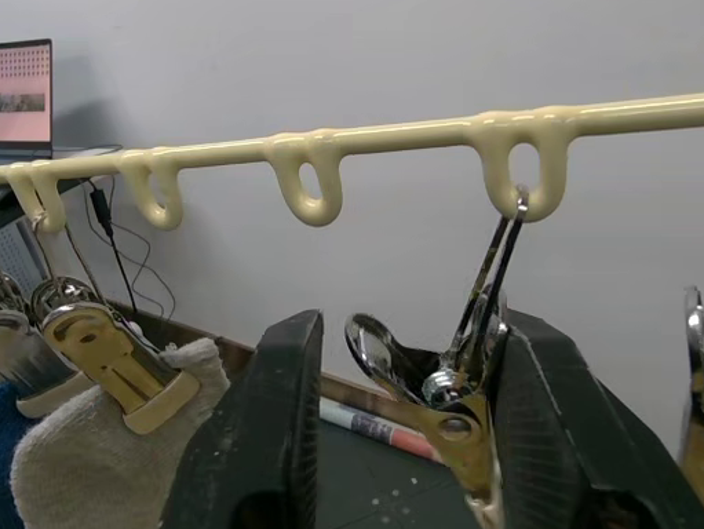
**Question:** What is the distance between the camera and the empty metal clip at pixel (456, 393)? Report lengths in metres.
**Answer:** roughly 0.094 m

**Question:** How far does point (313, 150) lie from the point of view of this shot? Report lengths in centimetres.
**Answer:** roughly 10.5 cm

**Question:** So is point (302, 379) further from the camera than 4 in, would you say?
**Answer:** no

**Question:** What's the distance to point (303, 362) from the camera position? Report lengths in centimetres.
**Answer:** roughly 7.9 cm

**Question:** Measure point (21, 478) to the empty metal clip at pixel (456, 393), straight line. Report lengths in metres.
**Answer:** roughly 0.120 m

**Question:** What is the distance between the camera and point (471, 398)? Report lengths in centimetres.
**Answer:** roughly 9.2 cm

